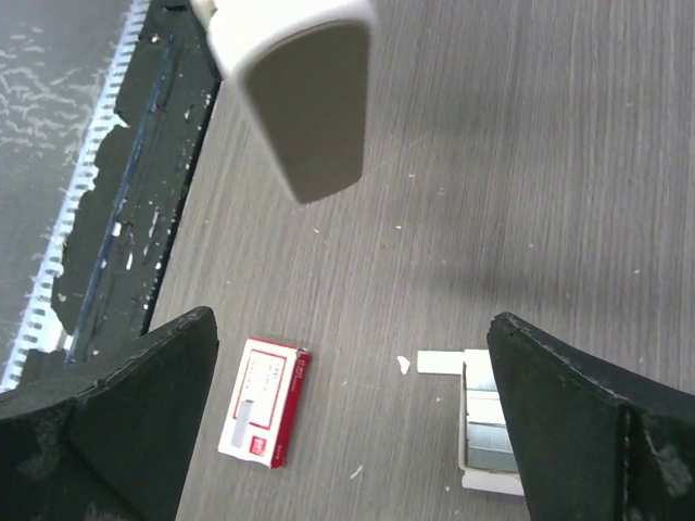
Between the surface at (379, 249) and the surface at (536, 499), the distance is 19 cm.
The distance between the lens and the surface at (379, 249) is 29 cm.
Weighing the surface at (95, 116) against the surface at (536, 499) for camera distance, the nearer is the surface at (536, 499).
